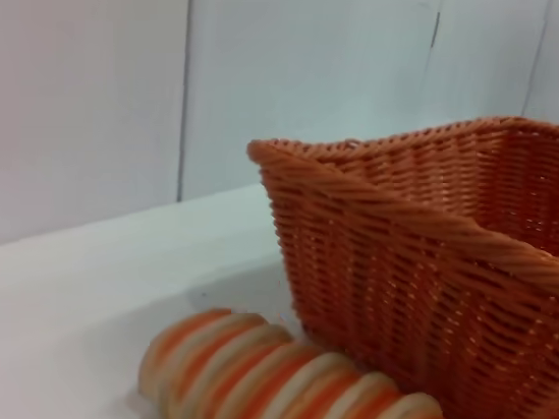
### the depth at point (x=516, y=187)?
A) 3.1 inches
B) 10.2 inches
C) 18.5 inches
D) 5.7 inches
C

### Guess how far point (x=292, y=96) is from the lens.
A) 21.8 inches
B) 31.6 inches
A

### how far apart point (x=292, y=96) and point (x=410, y=347)
A) 8.9 inches
B) 6.0 inches
C) 13.2 inches
C

### Which object, point (x=309, y=25) or point (x=410, y=347), has more distance to the camera?
A) point (x=309, y=25)
B) point (x=410, y=347)
A

### Between point (x=409, y=358) and point (x=103, y=216), which is nearer the lens?
A) point (x=409, y=358)
B) point (x=103, y=216)
A

